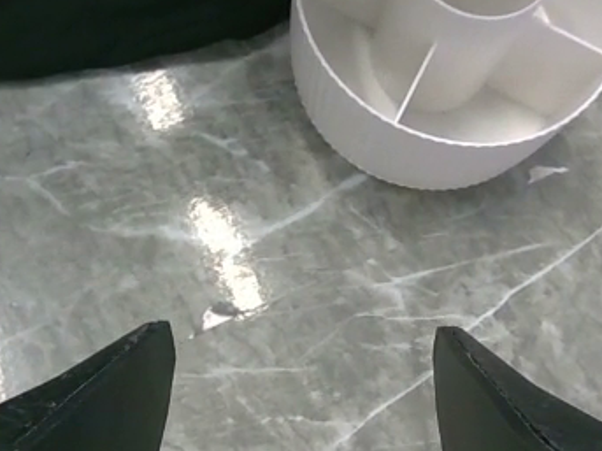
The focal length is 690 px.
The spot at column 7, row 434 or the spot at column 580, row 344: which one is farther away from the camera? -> spot at column 580, row 344
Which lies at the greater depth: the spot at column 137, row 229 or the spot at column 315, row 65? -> spot at column 137, row 229
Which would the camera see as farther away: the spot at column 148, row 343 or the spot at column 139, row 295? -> spot at column 139, row 295
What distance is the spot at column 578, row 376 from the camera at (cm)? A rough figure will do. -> 36
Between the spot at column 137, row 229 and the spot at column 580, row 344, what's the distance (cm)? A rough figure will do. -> 24
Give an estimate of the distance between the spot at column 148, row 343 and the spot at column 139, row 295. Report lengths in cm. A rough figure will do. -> 23
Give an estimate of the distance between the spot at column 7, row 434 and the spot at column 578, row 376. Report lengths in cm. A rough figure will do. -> 33
